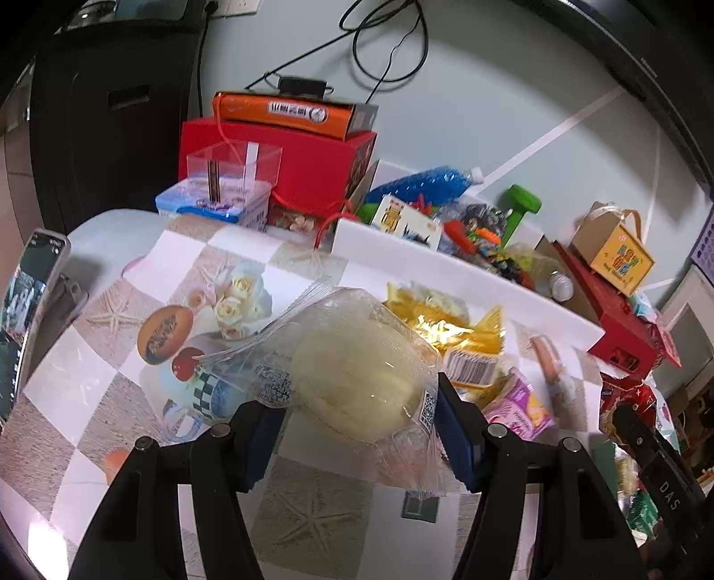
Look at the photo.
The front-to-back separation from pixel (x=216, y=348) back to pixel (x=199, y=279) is 2.7 cm.
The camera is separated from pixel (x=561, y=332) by 28.5 cm.
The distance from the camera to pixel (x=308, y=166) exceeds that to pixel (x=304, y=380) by 24.3 cm.
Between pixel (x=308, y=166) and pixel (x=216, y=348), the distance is 27.9 cm.
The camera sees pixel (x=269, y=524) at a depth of 10.7 cm.
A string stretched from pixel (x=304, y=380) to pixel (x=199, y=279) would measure 15.7 cm.
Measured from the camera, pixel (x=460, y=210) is 47.1 cm away.
